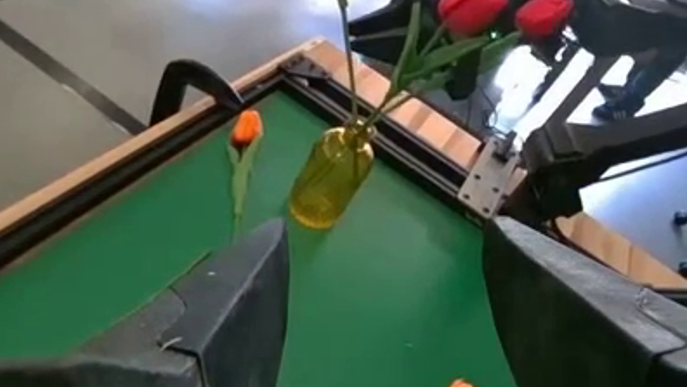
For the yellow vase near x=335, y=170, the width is 5.8 centimeters.
